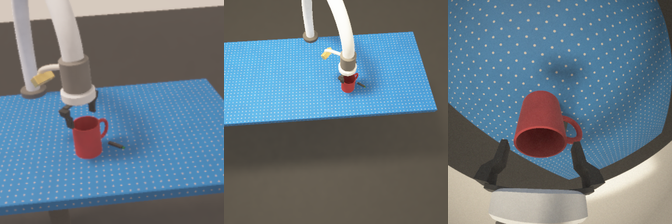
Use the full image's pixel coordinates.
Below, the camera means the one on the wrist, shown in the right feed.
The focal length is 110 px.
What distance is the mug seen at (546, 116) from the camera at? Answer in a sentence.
The distance from the camera to the mug seen at (546, 116) comes out to 12.7 cm.
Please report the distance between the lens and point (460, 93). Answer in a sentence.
The photo places point (460, 93) at a depth of 14.9 cm.
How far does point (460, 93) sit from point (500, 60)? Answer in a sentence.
Point (500, 60) and point (460, 93) sit about 11.6 cm from each other.
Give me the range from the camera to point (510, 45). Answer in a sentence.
Point (510, 45) lies at roughly 12.6 cm from the camera.
